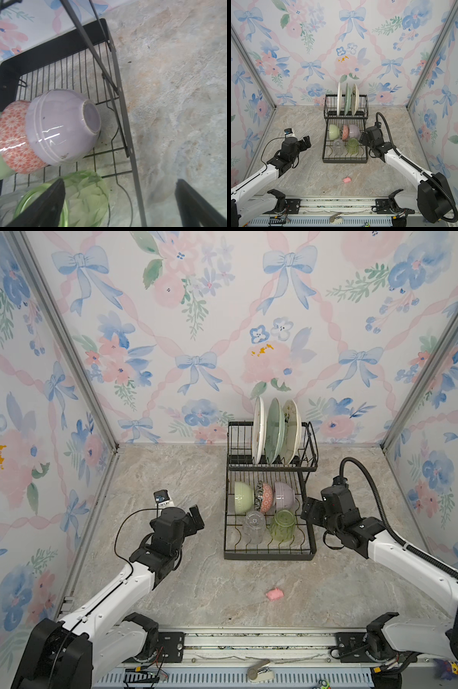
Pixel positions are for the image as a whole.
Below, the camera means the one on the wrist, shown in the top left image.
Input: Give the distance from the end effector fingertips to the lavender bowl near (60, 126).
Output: about 10.2 cm
